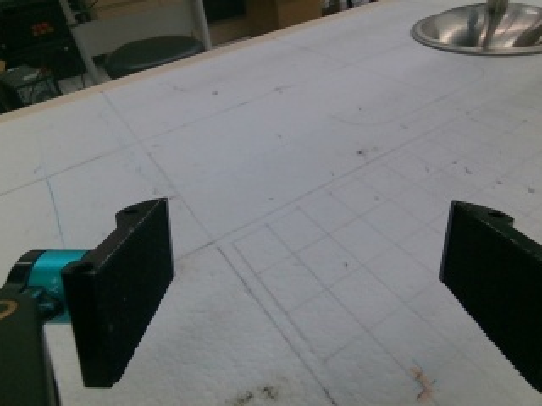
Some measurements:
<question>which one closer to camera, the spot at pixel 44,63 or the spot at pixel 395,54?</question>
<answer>The spot at pixel 395,54, it seems.</answer>
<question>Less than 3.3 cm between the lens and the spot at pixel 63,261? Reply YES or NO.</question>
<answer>NO</answer>
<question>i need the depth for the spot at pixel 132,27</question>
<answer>Maybe 168 cm.</answer>
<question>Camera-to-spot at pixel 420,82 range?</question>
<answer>Close to 30 cm.</answer>
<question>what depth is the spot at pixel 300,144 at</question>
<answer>Its depth is about 24 cm.</answer>
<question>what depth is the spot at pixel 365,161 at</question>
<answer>The camera is 22 cm from the spot at pixel 365,161.</answer>
